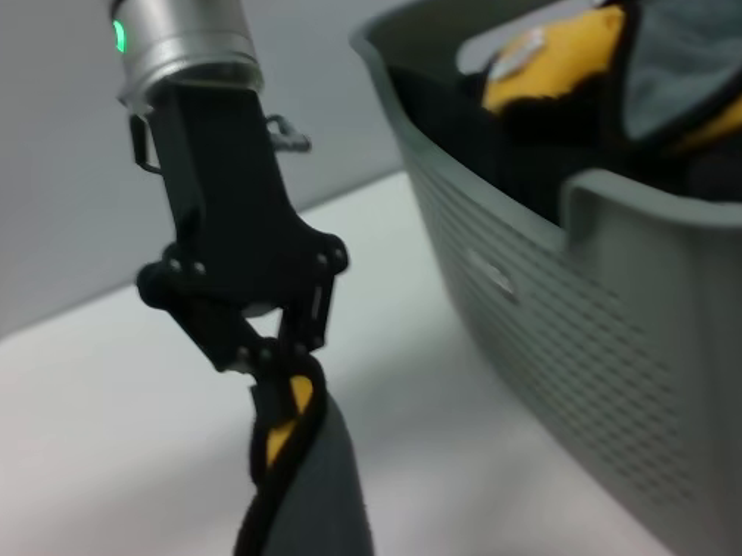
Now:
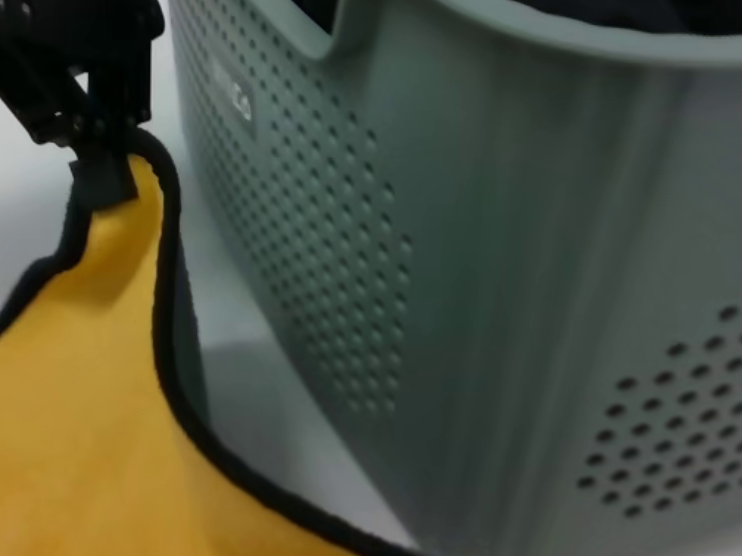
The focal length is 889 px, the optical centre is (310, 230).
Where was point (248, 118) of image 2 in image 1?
[509, 291]
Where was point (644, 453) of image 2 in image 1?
out of view
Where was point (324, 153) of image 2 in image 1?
[579, 311]
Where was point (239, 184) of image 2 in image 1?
[512, 340]
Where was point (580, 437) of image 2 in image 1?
out of view
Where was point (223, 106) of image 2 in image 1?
[484, 283]
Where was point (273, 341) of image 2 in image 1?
[572, 467]
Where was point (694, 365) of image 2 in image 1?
out of view
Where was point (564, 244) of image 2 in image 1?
out of view
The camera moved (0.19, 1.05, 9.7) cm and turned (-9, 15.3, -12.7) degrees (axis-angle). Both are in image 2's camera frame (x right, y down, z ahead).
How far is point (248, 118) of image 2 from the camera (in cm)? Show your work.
Same point in image 1: (509, 291)
Lens distortion: small
Corrected for the turn = (509, 291) rotated by (9, -15.3, 12.7) degrees = (267, 167)
Parallax in y = 167 − 118 = 49 px
Pixels from centre = 167 − 230 = -63 px
Depth = (focal length × move down − pixels from centre × move ahead) ÷ parallax = (889 × 1.05 − (-63) × 9.7) ÷ 49 = (933.45 − (-611.1)) ÷ 49 = 1544.55 ÷ 49 = 31.5 cm
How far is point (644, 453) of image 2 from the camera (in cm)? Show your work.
Same point in image 1: out of view, so can't triangulate
Depth ≈ 24.0 cm
